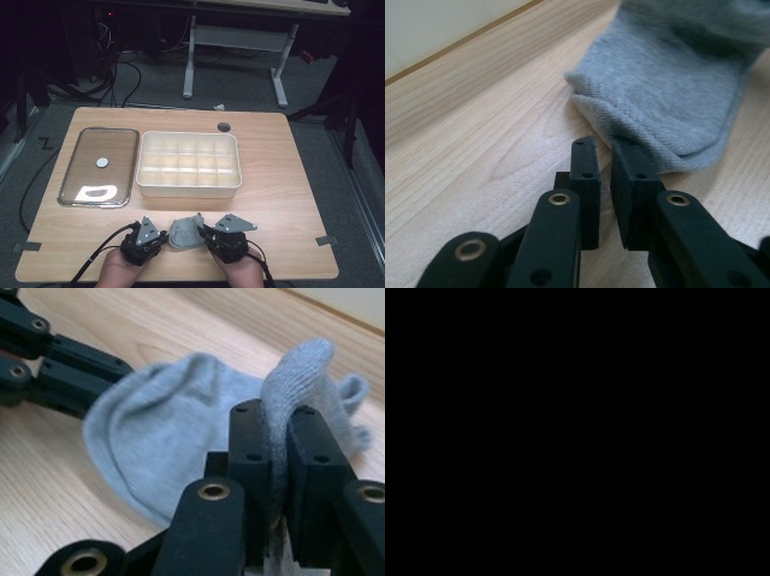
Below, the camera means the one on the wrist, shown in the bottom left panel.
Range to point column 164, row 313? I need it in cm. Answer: 23.2 centimetres
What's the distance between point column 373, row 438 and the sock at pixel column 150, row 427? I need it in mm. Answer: 97 millimetres
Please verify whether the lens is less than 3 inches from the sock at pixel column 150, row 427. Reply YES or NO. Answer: NO
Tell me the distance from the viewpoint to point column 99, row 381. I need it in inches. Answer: 6.9 inches
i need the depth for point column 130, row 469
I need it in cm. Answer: 15.7 centimetres
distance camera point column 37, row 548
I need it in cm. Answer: 16.4 centimetres
